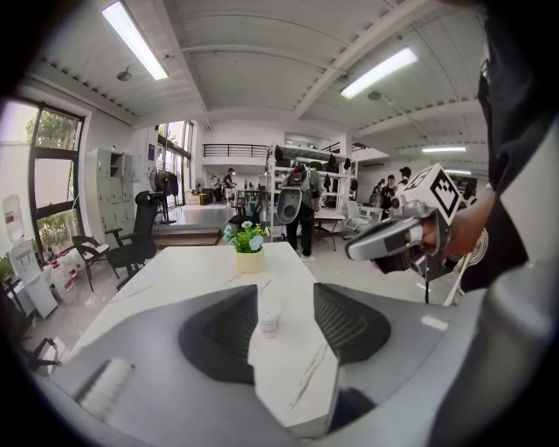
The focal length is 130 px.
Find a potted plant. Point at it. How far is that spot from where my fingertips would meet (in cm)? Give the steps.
Where the fingertips would meet: at (289, 282), depth: about 11.0 cm
Potted plant: at (245, 245), depth: about 48.0 cm
Ahead = object depth - fingertip depth = 48.0 - 11.0 = 37.0 cm
Right of the fingertips: about -14.0 cm
Down from the fingertips: about 3.6 cm
Straight-line distance = sqrt(ahead^2 + right^2 + down^2) = sqrt(37.0^2 + (-14.0)^2 + 3.6^2) = 39.7 cm
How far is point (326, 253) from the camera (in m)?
2.176
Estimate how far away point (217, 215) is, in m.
3.835
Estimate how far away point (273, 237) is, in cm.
266.3
